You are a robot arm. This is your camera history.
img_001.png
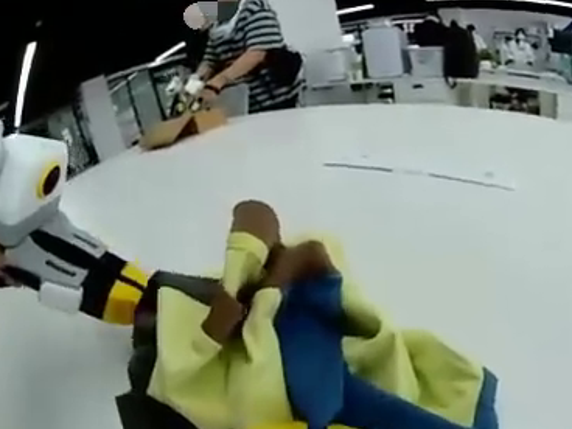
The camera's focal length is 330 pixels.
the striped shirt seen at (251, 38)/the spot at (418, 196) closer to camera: spot at (418, 196)
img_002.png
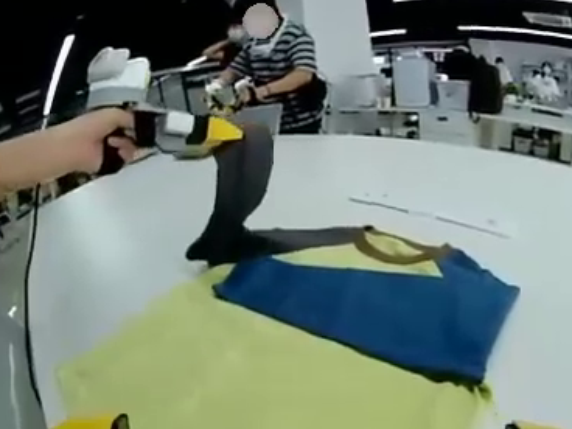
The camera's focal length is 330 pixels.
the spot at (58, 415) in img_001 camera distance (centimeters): 17.2
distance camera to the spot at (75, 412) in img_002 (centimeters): 22.4
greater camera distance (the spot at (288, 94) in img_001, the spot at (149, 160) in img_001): spot at (288, 94) in img_001
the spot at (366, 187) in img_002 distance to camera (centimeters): 65.6
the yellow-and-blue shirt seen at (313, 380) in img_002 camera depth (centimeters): 22.9
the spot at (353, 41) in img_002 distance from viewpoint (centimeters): 323.3
